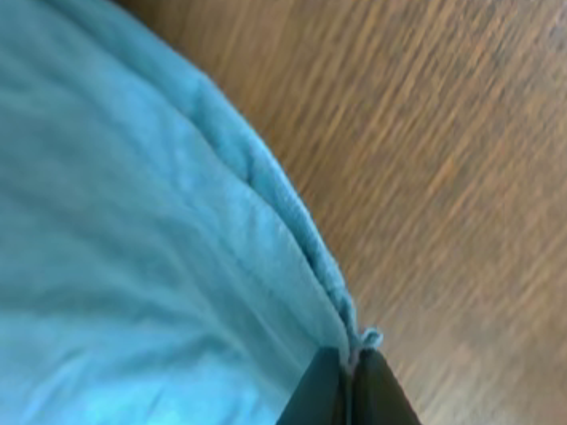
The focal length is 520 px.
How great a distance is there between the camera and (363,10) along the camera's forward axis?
0.111 metres

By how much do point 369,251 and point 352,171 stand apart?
23mm

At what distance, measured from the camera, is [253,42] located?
4.77 inches

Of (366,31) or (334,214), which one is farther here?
(334,214)

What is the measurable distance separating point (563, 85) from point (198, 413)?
14.6 centimetres

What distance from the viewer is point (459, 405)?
0.149 metres

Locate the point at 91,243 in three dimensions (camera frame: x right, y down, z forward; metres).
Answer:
(-0.056, 0.009, 0.161)

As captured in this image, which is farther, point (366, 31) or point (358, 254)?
point (358, 254)

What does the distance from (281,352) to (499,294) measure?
0.204 feet

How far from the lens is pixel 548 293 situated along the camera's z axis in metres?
0.127

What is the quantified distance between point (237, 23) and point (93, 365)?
124 millimetres

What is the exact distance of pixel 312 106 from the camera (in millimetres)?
124

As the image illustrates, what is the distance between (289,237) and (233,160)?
24 mm

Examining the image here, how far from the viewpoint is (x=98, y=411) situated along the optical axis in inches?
7.55

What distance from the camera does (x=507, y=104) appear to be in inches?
4.34

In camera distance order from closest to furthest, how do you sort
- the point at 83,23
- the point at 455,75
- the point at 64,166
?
the point at 455,75 → the point at 83,23 → the point at 64,166

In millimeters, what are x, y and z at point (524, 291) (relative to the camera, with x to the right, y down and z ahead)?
(62, 20, 128)

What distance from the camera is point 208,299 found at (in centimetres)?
15.4

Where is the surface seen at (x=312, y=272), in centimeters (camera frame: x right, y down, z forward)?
(0.8, 1.5, 13.6)

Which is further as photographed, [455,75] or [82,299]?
[82,299]

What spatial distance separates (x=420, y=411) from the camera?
0.506ft

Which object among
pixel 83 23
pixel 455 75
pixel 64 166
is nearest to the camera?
pixel 455 75

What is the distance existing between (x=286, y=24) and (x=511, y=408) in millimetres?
122
